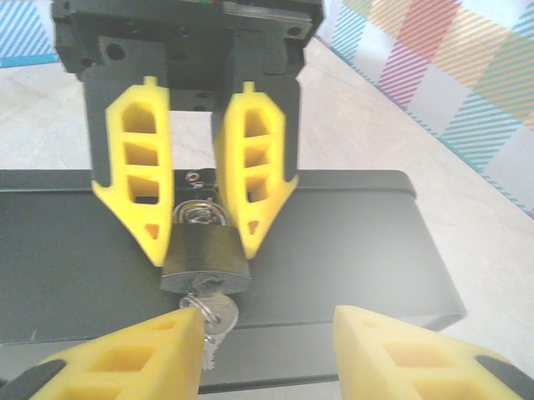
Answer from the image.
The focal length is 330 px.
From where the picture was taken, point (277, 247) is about 154 millimetres away.
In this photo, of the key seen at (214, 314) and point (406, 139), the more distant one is point (406, 139).
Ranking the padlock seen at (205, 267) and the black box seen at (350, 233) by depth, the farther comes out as the black box.
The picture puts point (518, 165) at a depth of 461 millimetres.
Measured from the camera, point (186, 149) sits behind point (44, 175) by 289 millimetres.
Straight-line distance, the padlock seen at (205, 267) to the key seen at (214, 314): 22 millimetres.
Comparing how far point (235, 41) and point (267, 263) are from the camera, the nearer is point (235, 41).
